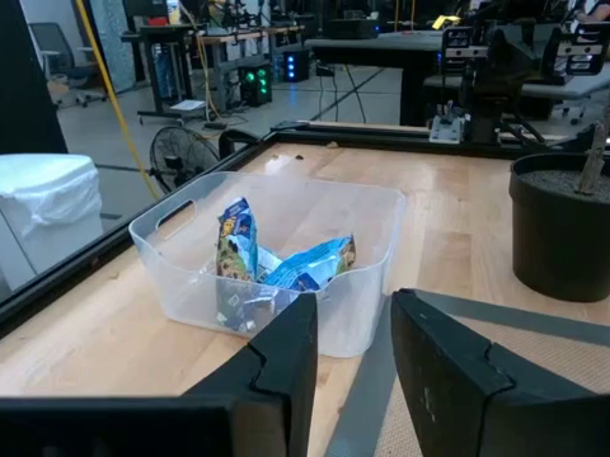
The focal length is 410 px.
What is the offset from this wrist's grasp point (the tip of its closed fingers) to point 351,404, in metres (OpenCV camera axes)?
(0.017, 0.090, 0.146)

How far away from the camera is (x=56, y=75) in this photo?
4.187m

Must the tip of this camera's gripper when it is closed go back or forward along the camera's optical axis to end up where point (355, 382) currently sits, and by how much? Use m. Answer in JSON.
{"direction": "forward", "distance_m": 0.160}

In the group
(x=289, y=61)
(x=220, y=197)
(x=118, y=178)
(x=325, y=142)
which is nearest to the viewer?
(x=220, y=197)

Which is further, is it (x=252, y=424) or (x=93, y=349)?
(x=93, y=349)

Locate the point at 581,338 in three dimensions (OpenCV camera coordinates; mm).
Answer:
(210, 83, 304)

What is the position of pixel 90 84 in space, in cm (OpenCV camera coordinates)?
(-232.8, -156.9, 450.5)

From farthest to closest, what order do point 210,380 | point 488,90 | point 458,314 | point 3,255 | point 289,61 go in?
point 289,61 → point 3,255 → point 488,90 → point 458,314 → point 210,380

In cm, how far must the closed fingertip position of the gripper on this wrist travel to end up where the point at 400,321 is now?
1.8

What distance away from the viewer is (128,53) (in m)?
4.621

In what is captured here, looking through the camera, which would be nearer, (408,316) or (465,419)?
(465,419)

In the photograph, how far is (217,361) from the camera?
0.945 ft

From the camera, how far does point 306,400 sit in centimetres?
7.9

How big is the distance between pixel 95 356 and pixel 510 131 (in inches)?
28.05

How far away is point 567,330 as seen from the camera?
0.311m

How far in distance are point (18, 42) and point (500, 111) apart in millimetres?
2532

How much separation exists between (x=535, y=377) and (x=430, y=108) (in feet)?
3.814

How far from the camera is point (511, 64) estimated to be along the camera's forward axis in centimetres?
48.8

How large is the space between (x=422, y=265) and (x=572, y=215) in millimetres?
137

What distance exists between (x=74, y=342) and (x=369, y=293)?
0.717ft

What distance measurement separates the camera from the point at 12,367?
279 mm

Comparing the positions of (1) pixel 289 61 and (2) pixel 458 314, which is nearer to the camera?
(2) pixel 458 314

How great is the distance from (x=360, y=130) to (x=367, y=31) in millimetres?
592

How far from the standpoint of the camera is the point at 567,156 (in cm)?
39.2

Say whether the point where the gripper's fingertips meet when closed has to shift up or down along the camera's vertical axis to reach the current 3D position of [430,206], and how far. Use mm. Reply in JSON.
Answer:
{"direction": "up", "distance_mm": 48}

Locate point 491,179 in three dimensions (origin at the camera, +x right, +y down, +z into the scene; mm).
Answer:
(276, -73, 603)

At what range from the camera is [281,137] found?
80.5cm
